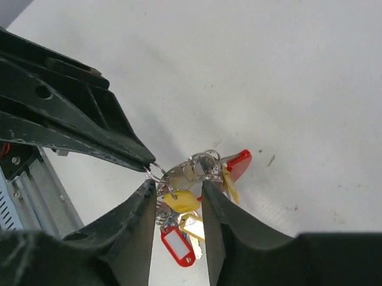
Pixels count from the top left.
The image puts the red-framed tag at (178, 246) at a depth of 0.301 metres.
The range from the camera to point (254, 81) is 0.345 metres.
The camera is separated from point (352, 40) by 0.320 metres.
